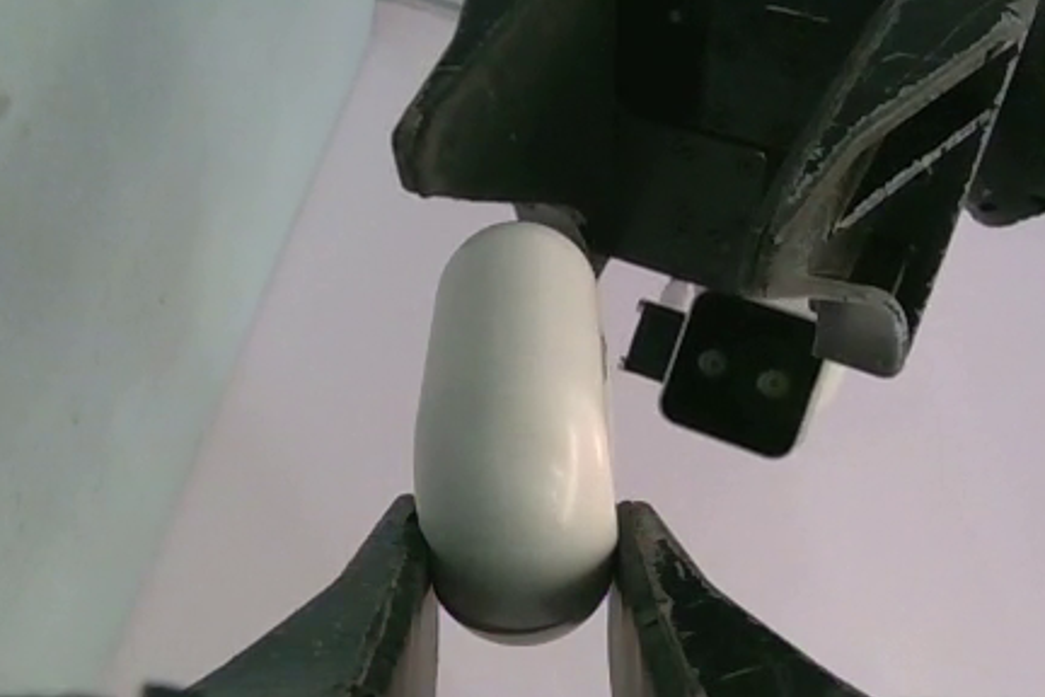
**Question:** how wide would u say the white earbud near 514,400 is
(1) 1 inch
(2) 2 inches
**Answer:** (1) 1 inch

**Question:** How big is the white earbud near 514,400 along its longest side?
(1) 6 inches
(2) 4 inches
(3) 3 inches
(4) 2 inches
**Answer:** (4) 2 inches

